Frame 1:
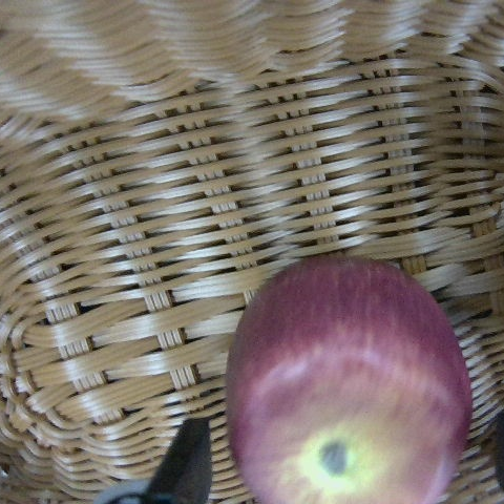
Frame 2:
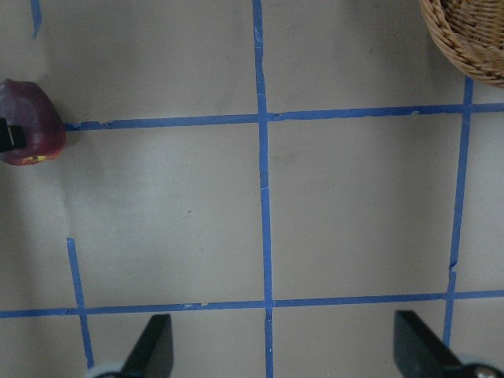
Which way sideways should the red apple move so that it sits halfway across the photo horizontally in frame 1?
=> left
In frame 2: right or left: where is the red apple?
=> left
